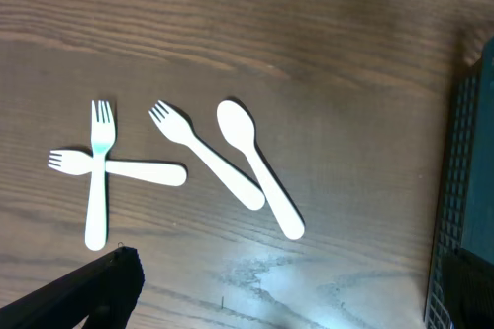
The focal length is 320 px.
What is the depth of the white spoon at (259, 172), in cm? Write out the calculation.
True size ~ 16.3 cm
Endpoints: (224, 101), (293, 239)
Size in the image = sqrt((293 - 224)**2 + (239 - 101)**2) = 154 px
Depth = focal length * true size / size in the image = 320 * 16.3 / 154 = 33.9 cm
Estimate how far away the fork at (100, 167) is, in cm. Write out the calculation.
True size ~ 16.3 cm
Endpoints: (97, 250), (104, 101)
Size in the image = sqrt((104 - 97)**2 + (250 - 101)**2) = 149 px
Depth = focal length * true size / size in the image = 320 * 16.3 / 149 = 35.0 cm
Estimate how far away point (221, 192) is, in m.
0.34
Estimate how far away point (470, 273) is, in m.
0.08
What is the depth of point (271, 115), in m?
0.34
